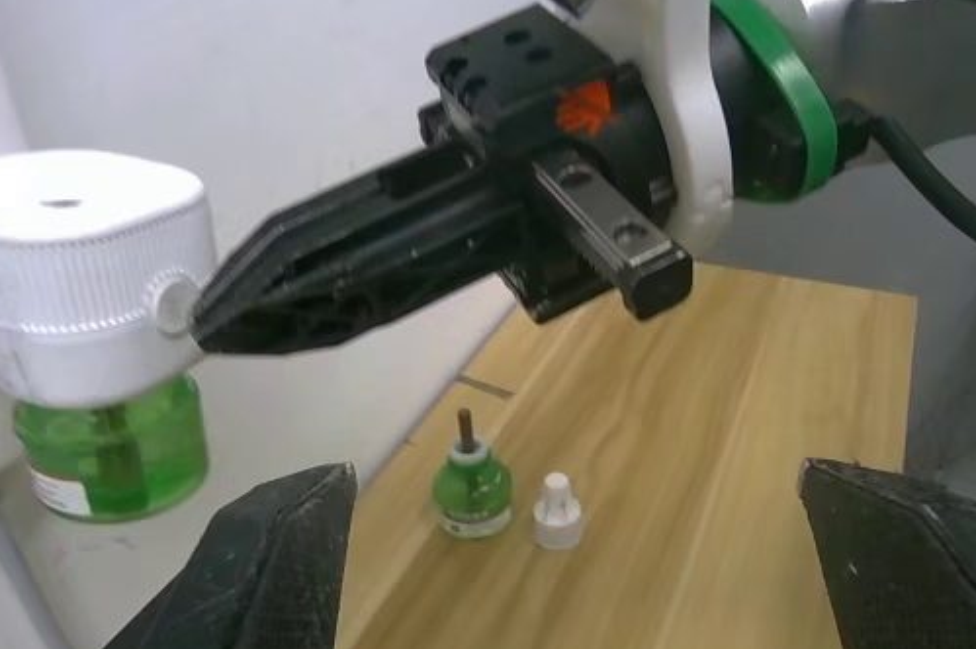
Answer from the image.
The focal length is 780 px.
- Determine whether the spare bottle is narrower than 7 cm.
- Yes.
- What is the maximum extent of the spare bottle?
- ~6.8 cm.
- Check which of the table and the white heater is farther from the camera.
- The table.
